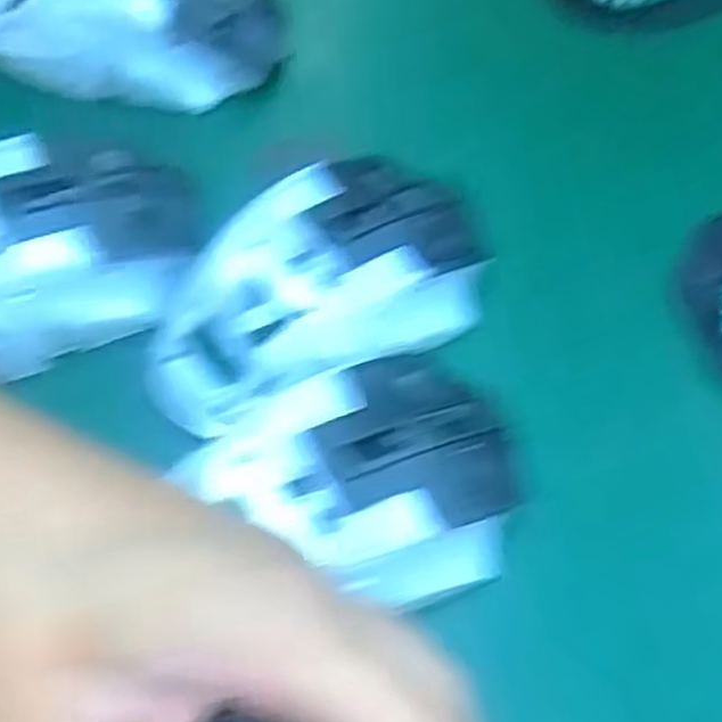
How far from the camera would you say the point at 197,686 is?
0.144 metres

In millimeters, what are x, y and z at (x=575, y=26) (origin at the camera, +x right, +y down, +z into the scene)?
(89, -139, 364)

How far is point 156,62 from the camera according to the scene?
0.317 m

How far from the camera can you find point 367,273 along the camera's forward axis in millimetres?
261

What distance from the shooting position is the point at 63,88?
32.6 centimetres

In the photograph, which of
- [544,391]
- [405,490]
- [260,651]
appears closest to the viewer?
[260,651]

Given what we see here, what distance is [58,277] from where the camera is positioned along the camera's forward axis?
260 millimetres

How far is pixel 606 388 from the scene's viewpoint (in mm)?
298

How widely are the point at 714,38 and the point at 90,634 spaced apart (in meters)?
0.364

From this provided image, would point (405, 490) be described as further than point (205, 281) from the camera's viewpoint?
No

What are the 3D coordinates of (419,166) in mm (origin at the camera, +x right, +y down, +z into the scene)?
(20, -68, 307)

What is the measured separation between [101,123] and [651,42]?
231 millimetres

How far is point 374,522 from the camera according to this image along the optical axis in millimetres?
229

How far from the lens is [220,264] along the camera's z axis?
268 millimetres

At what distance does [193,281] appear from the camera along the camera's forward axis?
0.269 metres

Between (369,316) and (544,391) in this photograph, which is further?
(544,391)

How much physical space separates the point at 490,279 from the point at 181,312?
0.338 feet

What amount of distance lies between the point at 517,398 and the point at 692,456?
0.205 ft

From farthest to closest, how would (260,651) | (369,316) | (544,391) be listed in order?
(544,391)
(369,316)
(260,651)

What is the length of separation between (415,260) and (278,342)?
48mm

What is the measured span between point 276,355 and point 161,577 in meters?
0.123

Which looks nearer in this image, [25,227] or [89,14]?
[25,227]

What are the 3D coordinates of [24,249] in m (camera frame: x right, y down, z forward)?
(-0.099, -0.033, 0.258)
